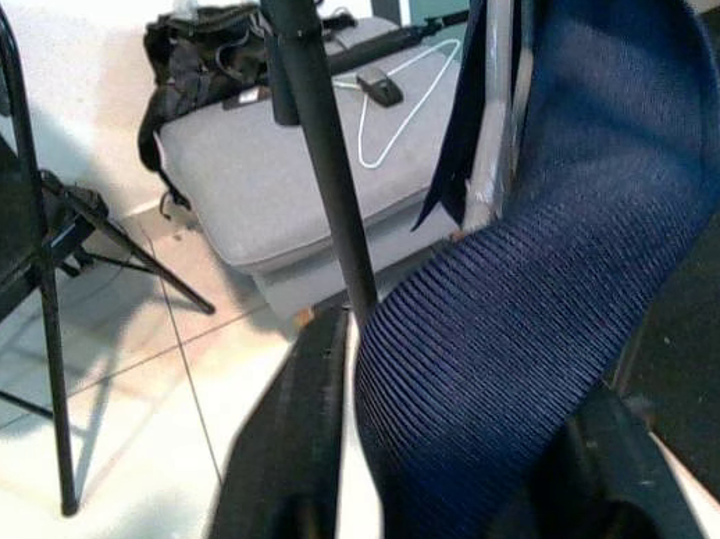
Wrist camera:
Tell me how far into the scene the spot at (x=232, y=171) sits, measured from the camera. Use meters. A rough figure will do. Approx. 0.83 meters
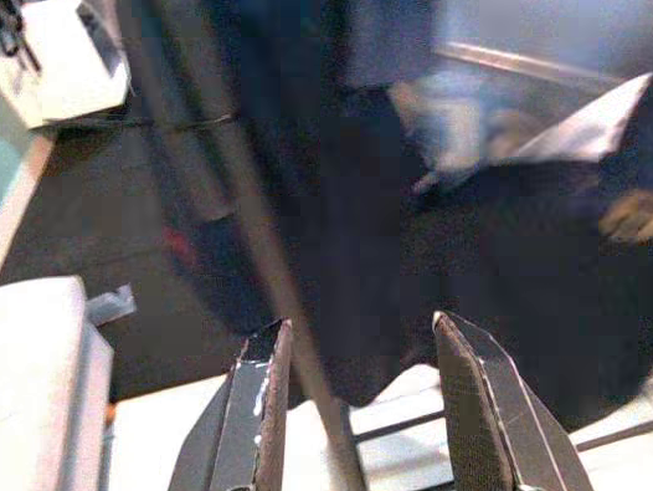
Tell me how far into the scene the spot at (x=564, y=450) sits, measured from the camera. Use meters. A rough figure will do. Approx. 0.07 meters
